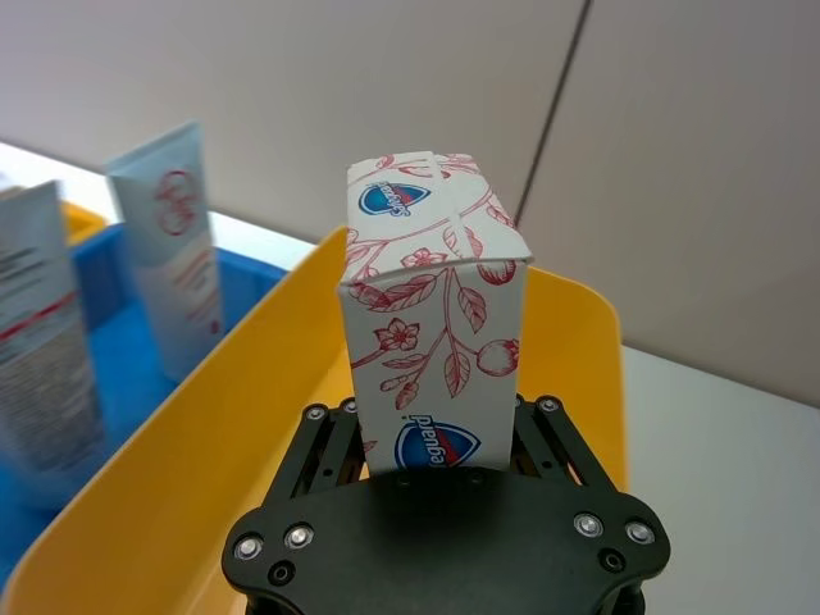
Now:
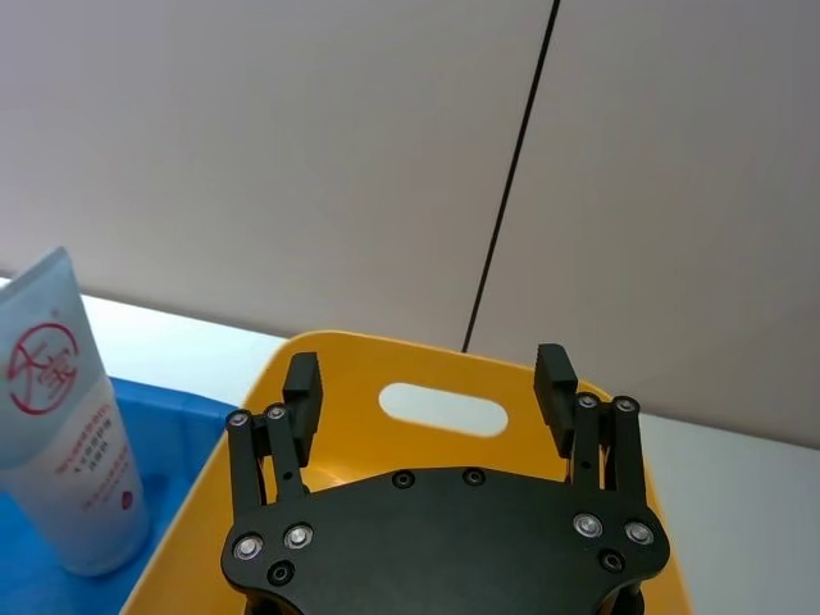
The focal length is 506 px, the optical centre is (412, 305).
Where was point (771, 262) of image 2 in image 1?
[775, 214]
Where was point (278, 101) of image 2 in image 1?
[357, 43]
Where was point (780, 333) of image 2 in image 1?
[781, 285]
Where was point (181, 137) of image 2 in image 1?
[277, 70]
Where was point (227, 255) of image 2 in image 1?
[303, 176]
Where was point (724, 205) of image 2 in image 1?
[732, 157]
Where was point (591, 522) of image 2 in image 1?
on the gripper
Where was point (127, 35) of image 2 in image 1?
out of view
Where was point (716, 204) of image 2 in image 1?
[725, 155]
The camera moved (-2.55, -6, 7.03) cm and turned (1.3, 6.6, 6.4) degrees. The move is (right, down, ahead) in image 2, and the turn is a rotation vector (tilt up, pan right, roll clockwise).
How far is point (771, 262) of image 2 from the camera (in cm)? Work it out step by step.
In image 1: (775, 214)
Lens distortion: small
Corrected for the turn = (775, 214) rotated by (-1.3, -6.6, -6.4) degrees = (681, 198)
Disparity in x = 681 - 771 = -90 px
Pixels from centre = 681 - 412 = 269 px
Depth = (focal length * move right - pixels from centre * move ahead) / disparity = (506 * (-2.55) - 269 * 7.03) / (-90) = (-1290.3 - 1891.07) / (-90) = -3181.37 / (-90) = 35.3 cm
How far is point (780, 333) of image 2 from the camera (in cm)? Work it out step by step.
In image 1: (781, 285)
Lens distortion: small
Corrected for the turn = (781, 285) rotated by (-1.3, -6.6, -6.4) degrees = (694, 263)
Disparity in x = 694 - 780 = -86 px
Pixels from centre = 694 - 412 = 282 px
Depth = (focal length * move right - pixels from centre * move ahead) / disparity = (506 * (-2.55) - 282 * 7.03) / (-86) = (-1290.3 - 1982.46) / (-86) = -3272.76 / (-86) = 38.1 cm
